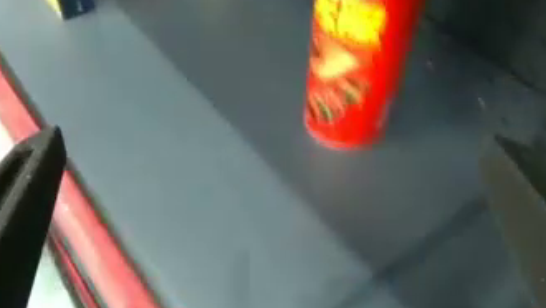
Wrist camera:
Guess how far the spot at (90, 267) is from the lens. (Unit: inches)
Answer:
16.6 in
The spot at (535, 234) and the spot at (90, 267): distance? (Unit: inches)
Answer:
15.0 in
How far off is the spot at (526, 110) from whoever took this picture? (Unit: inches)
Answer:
16.1 in
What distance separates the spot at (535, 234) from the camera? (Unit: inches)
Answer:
4.1 in
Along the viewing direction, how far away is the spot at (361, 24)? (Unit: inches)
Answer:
13.3 in
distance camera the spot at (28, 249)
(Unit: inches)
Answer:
3.9 in
